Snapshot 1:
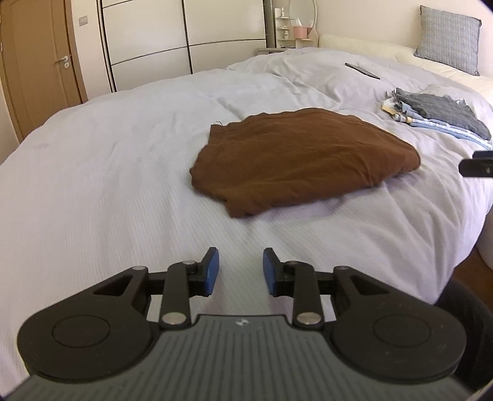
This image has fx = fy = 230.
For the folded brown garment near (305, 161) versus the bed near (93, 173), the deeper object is the bed.
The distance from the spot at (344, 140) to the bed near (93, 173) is 39.4 centimetres.
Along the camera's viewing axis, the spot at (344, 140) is 26.2 centimetres out.
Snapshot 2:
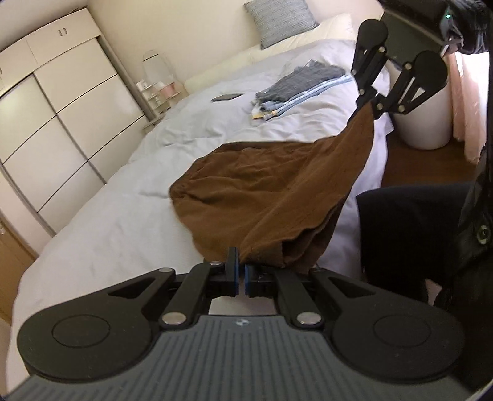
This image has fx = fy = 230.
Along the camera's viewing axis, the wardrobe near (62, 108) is 164.4 centimetres out.
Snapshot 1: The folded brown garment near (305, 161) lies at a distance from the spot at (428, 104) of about 52.0 centimetres.
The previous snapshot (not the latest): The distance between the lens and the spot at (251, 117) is 37.2 centimetres.
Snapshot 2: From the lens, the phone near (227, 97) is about 93.5 centimetres away.
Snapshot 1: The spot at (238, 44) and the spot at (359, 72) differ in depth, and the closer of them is the spot at (359, 72).
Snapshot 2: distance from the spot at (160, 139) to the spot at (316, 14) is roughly 123.6 centimetres
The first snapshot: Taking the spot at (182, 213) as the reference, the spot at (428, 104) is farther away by 20.6 centimetres.
